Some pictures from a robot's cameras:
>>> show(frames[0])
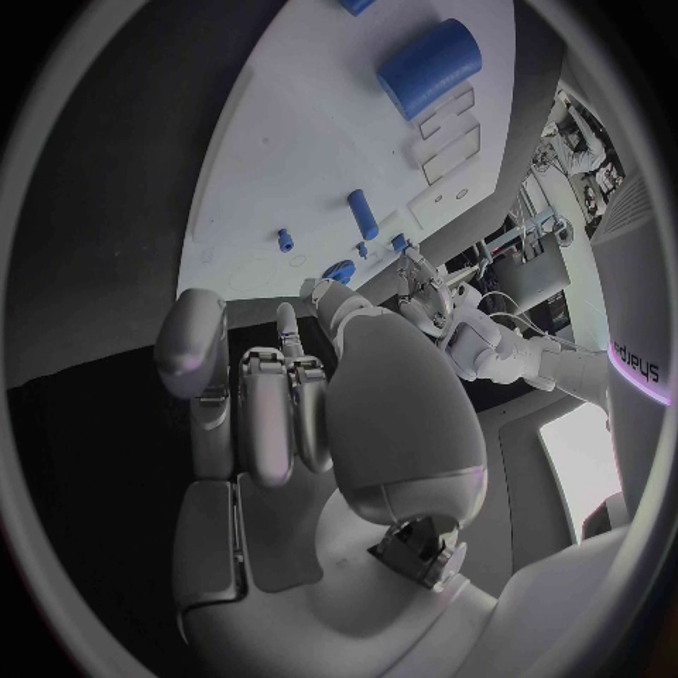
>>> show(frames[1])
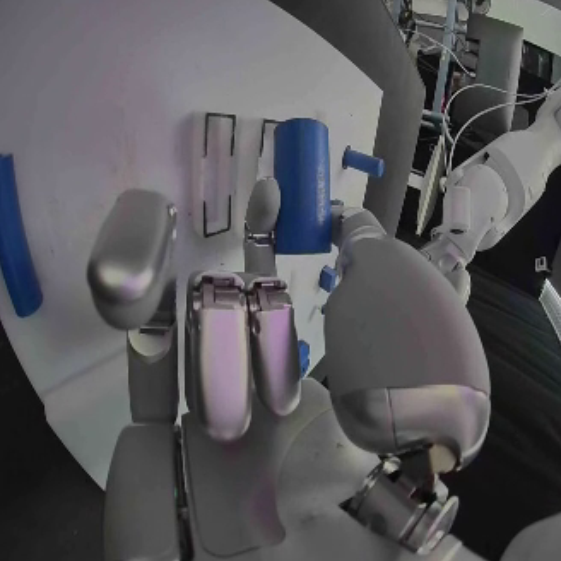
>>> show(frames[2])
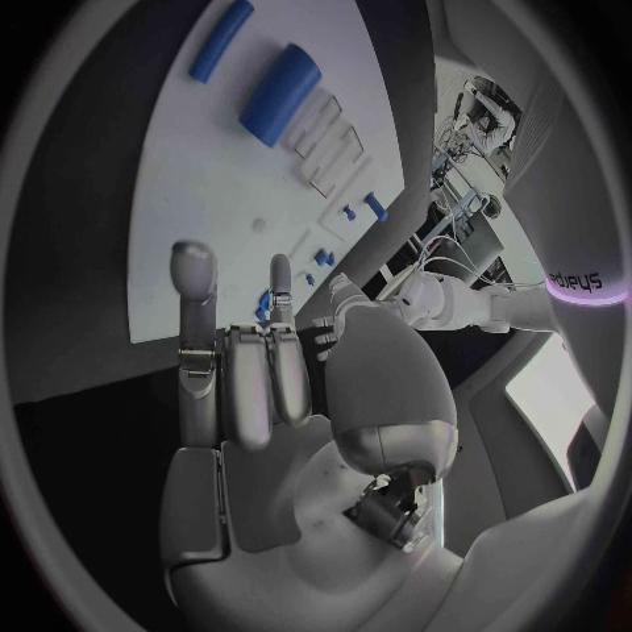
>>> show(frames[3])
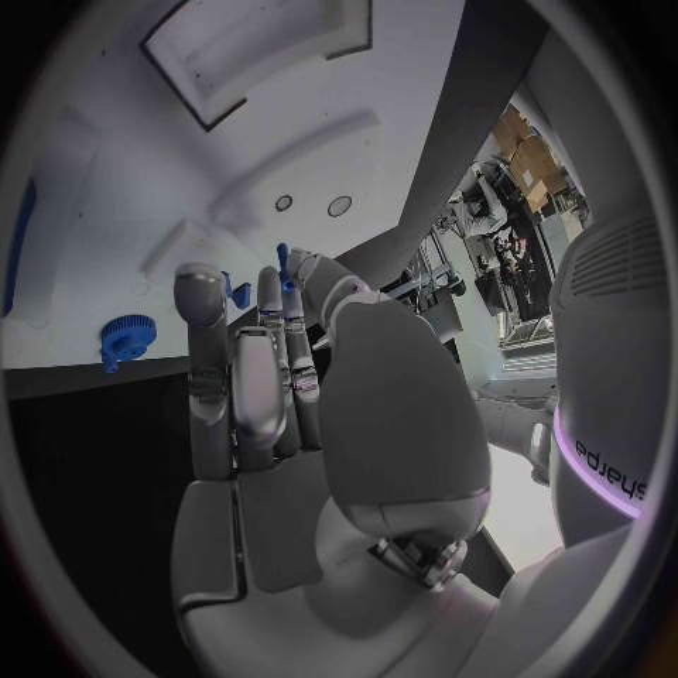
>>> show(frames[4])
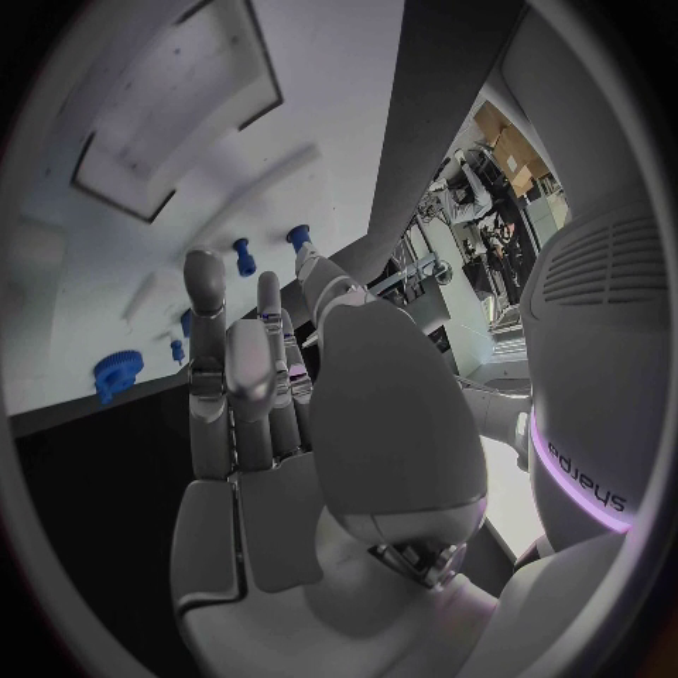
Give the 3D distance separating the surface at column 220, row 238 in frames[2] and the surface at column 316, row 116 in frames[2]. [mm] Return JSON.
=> {"value_mm": 139}
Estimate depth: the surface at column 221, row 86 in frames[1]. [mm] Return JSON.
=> {"value_mm": 109}
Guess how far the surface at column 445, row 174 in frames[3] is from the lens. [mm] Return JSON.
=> {"value_mm": 167}
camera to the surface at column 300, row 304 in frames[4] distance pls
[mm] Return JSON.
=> {"value_mm": 385}
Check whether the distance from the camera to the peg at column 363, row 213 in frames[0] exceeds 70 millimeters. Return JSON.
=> {"value": true}
